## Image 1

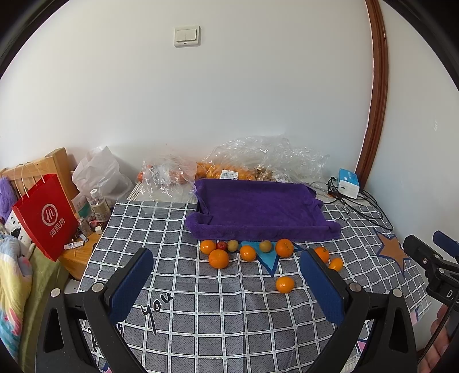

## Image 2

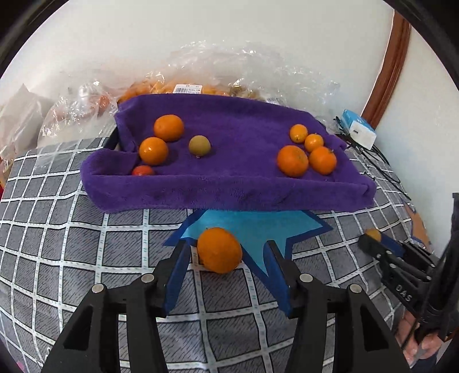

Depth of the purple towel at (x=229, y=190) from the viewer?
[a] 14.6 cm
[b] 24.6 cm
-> [a]
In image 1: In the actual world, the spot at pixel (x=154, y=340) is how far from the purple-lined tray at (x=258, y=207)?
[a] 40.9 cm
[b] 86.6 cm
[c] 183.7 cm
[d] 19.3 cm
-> [a]
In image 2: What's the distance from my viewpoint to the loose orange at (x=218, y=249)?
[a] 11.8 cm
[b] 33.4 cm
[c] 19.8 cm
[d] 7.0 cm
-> [a]
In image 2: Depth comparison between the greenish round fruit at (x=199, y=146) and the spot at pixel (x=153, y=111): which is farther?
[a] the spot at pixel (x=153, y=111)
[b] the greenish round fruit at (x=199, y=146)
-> [a]
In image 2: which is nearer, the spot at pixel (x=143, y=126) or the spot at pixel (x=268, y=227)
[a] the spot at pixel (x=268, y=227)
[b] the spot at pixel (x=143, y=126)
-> [a]
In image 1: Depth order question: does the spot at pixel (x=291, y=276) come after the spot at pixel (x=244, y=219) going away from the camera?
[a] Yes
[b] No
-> [b]
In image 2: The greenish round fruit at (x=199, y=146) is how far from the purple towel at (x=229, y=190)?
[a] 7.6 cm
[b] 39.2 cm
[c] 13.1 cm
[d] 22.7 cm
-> [a]
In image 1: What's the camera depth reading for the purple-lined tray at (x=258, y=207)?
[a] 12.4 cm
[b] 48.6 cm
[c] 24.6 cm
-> [b]
